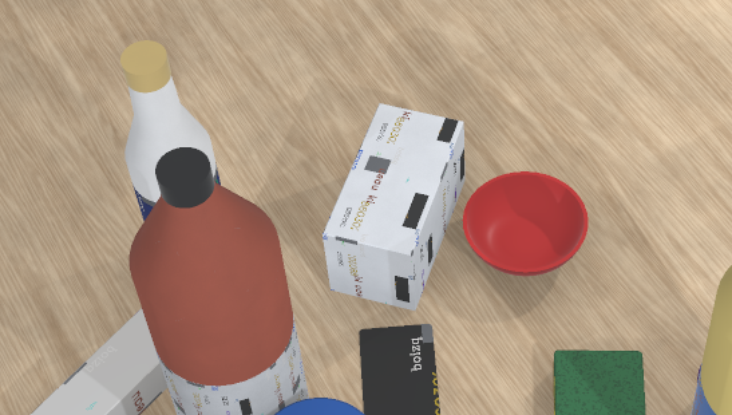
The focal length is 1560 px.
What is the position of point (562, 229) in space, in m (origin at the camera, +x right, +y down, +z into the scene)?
(0.149, 0.017, 1.179)

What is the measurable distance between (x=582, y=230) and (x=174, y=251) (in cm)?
39.0

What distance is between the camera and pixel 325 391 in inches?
43.90

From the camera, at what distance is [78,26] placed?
135.0cm

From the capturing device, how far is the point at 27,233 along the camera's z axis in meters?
1.22

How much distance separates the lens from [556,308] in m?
1.15

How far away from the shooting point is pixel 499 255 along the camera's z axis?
3.845 feet

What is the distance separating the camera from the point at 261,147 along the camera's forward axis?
125.5 centimetres

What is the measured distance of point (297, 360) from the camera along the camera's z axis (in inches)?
38.95

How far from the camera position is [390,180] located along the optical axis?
1135mm

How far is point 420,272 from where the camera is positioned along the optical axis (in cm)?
113.9

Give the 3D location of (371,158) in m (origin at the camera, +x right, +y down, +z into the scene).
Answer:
(0.004, -0.036, 1.148)

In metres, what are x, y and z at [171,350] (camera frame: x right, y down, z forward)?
(-0.115, 0.084, 0.924)
